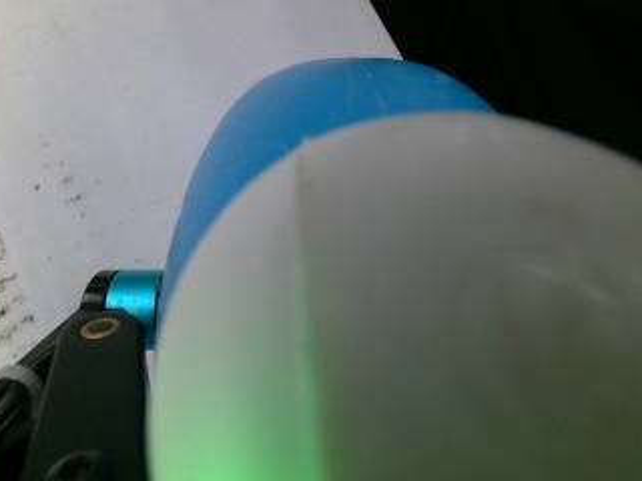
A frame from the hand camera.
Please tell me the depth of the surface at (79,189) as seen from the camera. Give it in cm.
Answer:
21
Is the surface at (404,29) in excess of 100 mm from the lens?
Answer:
yep
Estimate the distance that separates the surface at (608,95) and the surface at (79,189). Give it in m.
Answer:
0.32
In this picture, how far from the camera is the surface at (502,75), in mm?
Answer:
264
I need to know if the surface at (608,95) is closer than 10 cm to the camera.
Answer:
nope
